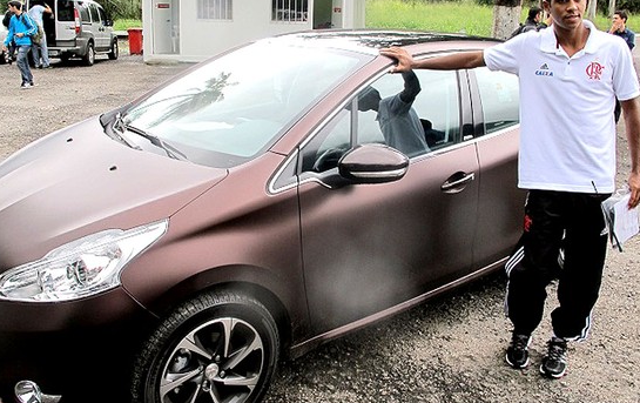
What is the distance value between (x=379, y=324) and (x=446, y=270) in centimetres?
52

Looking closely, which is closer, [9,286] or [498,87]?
[9,286]

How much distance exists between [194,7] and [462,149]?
51.9 ft

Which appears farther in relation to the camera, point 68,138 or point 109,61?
point 109,61

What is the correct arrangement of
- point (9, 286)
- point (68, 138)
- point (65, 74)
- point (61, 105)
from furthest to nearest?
1. point (65, 74)
2. point (61, 105)
3. point (68, 138)
4. point (9, 286)

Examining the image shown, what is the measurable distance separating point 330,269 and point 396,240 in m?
0.40

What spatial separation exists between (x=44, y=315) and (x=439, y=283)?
6.36ft

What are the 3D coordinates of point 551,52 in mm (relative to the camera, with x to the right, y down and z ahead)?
(1019, -657, 2758)

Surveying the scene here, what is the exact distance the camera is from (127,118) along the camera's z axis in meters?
3.36

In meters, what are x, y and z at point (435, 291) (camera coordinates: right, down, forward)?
(0.60, 0.47, 3.27)

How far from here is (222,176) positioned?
8.18 feet

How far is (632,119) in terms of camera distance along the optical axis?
2.79 meters

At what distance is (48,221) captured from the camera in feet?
7.67

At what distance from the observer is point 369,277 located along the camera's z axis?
9.35 feet

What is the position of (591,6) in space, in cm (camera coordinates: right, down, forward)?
(1675, -1203, 3861)

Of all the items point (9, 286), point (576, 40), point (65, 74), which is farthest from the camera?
point (65, 74)

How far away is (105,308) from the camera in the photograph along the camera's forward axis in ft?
6.92

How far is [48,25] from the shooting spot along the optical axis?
52.9ft

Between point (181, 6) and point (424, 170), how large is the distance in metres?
16.1

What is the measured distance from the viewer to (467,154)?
10.6ft

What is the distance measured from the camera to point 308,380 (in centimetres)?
296

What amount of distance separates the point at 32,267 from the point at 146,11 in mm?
16986

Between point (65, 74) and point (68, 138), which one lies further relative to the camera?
point (65, 74)
